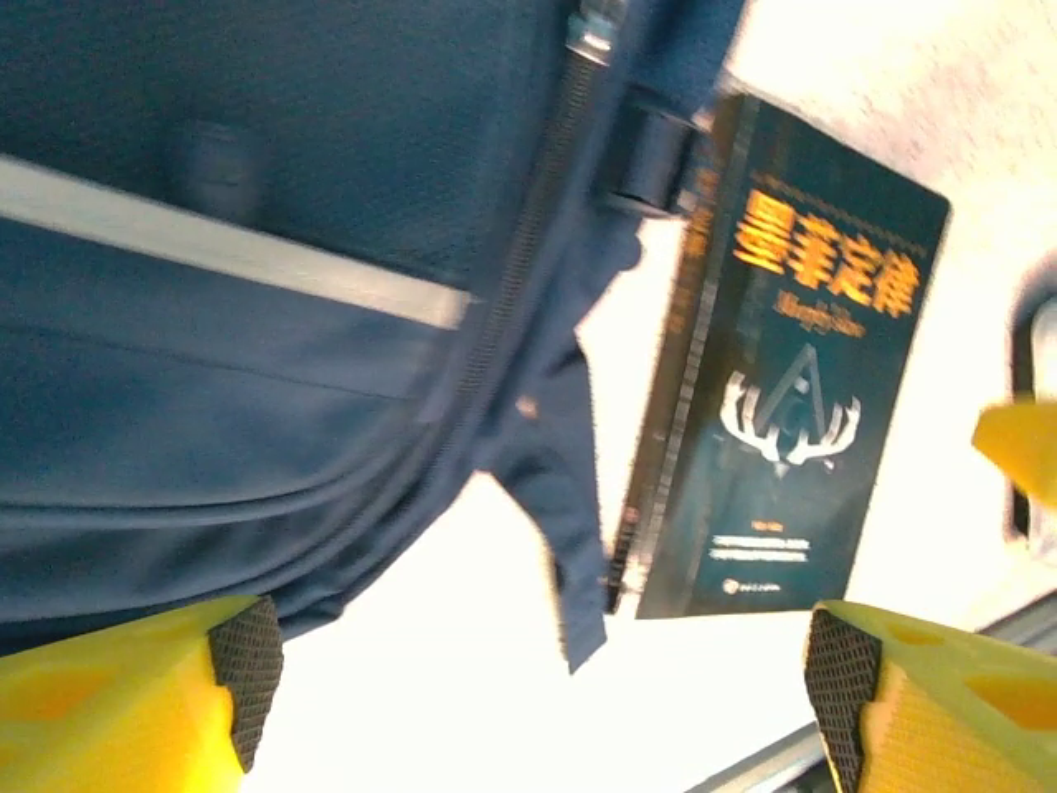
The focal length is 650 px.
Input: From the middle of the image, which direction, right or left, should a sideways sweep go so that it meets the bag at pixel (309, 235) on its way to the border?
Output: Left.
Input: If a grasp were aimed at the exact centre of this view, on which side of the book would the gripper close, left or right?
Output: Left.
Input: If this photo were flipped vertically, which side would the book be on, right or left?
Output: Right.
